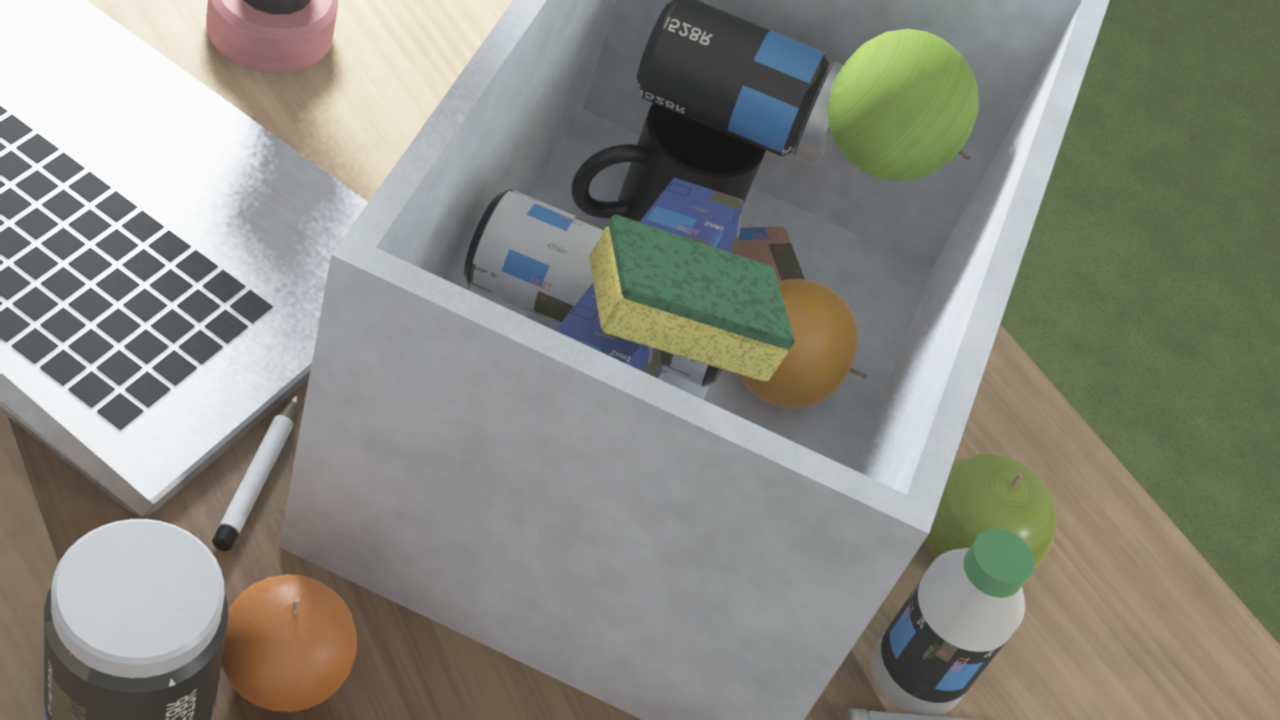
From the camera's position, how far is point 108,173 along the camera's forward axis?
101.0 cm

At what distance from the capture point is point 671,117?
1066mm

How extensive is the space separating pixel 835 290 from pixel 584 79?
0.632ft

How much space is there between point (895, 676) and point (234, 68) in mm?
520

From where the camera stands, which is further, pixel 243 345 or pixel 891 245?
pixel 891 245

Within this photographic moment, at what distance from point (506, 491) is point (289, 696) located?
0.134m

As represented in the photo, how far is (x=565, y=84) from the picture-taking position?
40.70 inches

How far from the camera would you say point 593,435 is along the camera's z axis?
0.762 meters

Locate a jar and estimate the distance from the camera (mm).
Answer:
[134,626], 745 mm

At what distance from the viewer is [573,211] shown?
1.090 meters

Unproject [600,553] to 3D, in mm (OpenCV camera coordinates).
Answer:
(-17, 85, 817)

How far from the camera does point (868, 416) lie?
3.440ft

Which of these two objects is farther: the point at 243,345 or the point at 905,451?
the point at 243,345

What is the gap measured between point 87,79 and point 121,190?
0.278 feet

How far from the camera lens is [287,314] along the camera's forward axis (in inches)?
38.65

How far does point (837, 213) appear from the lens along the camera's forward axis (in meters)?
1.129

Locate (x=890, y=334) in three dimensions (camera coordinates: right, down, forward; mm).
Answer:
(146, -15, 1091)
